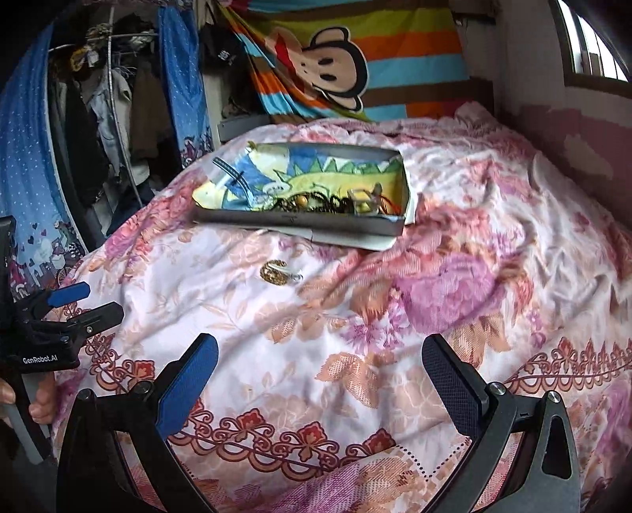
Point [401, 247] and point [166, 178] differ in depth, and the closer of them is point [401, 247].
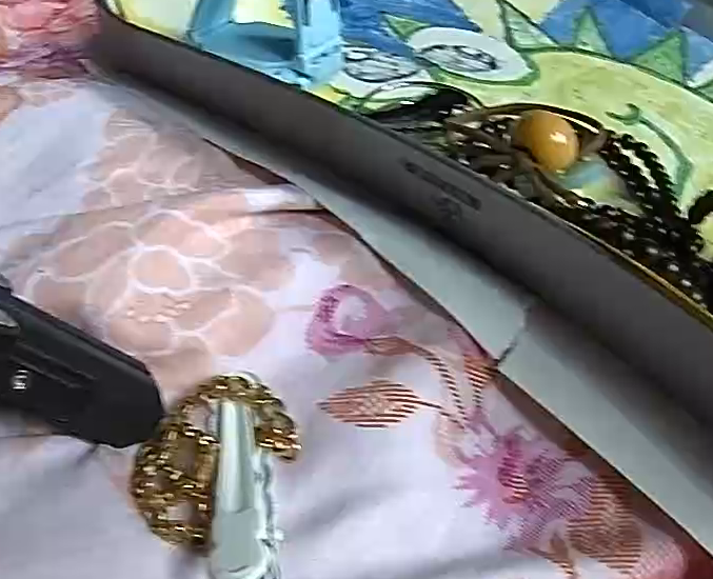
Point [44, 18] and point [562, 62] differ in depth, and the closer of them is point [562, 62].
